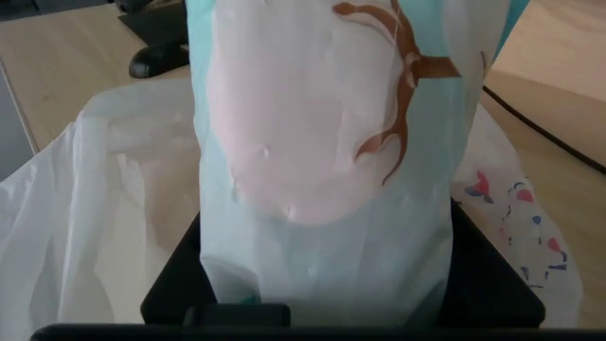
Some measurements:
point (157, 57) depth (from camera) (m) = 0.391
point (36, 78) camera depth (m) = 0.369
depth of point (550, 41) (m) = 0.325
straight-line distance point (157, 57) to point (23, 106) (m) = 0.151
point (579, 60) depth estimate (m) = 0.315
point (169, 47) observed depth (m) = 0.411
